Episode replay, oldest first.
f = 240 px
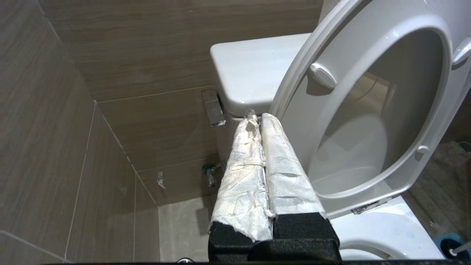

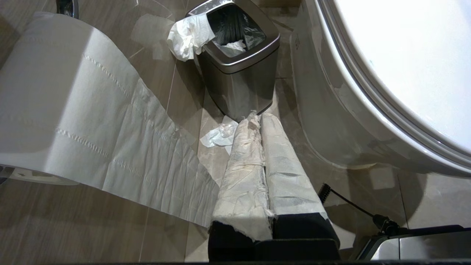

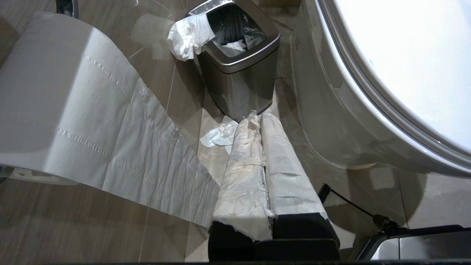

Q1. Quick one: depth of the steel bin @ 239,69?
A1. 58.3 centimeters

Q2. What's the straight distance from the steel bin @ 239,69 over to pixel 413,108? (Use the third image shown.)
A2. 37.8 centimeters

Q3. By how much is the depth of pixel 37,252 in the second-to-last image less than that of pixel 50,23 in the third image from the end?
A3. 19.3 centimeters

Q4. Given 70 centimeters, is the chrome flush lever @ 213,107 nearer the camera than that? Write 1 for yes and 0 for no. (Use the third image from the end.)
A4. 1

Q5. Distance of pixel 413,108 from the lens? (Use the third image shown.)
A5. 30.3 centimeters

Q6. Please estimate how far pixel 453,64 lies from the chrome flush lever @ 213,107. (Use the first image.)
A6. 34.2 centimeters

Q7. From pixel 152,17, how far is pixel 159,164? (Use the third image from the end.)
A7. 48.2 centimeters

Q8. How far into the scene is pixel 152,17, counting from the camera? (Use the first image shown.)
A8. 45.9 centimeters

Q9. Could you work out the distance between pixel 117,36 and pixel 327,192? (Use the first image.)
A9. 51.9 centimeters

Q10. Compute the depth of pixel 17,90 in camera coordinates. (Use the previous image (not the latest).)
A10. 13.7 centimeters

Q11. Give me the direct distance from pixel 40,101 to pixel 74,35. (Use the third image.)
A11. 5.0 centimeters

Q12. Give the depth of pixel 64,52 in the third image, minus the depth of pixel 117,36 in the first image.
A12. -31.7 centimeters

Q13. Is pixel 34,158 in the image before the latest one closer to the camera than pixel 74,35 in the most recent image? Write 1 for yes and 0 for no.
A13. 1

